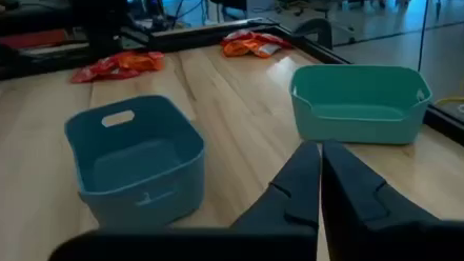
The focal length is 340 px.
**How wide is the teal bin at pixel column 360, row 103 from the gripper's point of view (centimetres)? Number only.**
13.8

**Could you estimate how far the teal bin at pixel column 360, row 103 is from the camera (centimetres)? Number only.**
45.8

